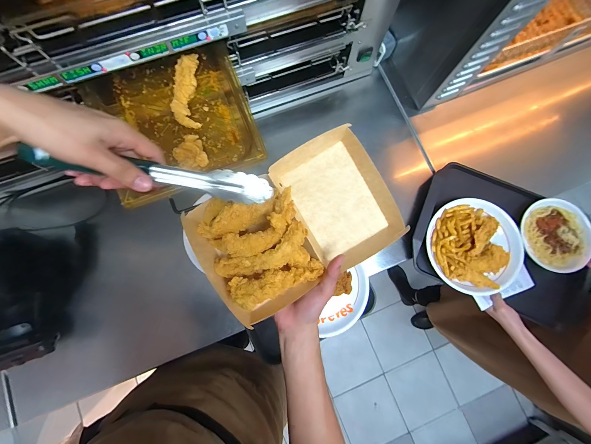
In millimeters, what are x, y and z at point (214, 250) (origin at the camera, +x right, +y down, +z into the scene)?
(-116, 41, 365)

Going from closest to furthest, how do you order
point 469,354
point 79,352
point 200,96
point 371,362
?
1. point 200,96
2. point 79,352
3. point 469,354
4. point 371,362

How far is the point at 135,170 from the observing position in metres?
0.260

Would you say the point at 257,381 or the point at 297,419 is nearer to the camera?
the point at 297,419

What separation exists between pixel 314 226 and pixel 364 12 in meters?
0.454

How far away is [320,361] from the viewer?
1.193 feet

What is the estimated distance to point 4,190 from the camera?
59.3 centimetres

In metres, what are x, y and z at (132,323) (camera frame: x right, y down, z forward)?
(-0.389, 0.242, 0.607)

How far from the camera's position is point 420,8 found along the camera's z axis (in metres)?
0.656

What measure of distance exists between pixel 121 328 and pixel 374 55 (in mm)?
908

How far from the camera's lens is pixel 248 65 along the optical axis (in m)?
0.527

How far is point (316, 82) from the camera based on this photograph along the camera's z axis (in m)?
0.670

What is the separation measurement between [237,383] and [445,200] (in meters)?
0.629

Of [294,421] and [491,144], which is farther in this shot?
[491,144]

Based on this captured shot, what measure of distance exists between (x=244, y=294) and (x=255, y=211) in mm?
104

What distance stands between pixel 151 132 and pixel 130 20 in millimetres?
170

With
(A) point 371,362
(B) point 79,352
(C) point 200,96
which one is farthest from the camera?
(A) point 371,362

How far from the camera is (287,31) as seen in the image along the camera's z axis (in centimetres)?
51.4

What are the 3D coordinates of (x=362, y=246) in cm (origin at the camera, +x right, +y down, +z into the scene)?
(10.2, 3.8, 38.6)

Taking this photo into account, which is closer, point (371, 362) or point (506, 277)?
point (506, 277)

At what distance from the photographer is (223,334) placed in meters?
0.586

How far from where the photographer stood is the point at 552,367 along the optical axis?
0.533 metres

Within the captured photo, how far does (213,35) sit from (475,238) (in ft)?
2.174
